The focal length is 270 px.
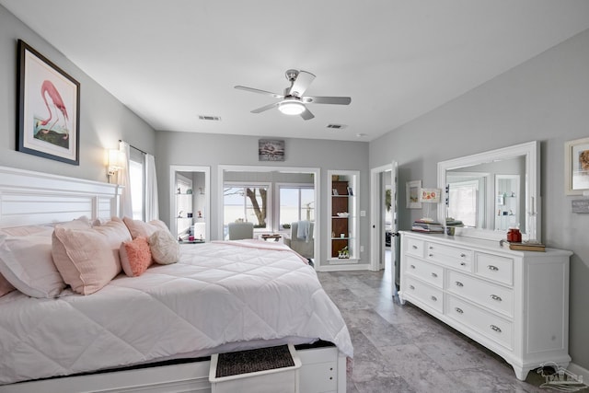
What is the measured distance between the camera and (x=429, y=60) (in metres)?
2.45

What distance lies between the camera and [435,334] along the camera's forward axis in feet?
9.21

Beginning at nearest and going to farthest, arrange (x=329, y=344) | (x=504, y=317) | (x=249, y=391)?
1. (x=249, y=391)
2. (x=329, y=344)
3. (x=504, y=317)

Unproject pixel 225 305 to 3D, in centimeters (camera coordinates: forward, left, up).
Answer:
(165, 43, -67)

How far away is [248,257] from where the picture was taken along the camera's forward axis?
255cm

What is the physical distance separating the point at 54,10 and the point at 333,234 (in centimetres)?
508

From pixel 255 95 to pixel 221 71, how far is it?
2.04 feet

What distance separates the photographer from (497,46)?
223 centimetres

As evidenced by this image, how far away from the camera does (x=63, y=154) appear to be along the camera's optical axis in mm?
2406

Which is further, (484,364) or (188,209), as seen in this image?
(188,209)

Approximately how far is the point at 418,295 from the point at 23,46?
176 inches

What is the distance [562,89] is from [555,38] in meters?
0.41

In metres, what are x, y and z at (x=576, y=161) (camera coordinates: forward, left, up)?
(2.08, -2.20, 0.27)

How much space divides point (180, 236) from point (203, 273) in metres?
3.42

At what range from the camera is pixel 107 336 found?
1489mm

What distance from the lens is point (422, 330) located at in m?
2.88

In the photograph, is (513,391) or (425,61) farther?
(425,61)

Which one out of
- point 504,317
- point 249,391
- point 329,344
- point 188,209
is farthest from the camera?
point 188,209

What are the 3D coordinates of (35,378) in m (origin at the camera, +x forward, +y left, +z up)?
(1.42, 1.38, -0.97)

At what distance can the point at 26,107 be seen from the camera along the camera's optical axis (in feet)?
6.55

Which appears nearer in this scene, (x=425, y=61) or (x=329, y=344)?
(x=329, y=344)

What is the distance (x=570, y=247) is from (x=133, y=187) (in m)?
4.95

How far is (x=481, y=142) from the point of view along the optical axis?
296 cm
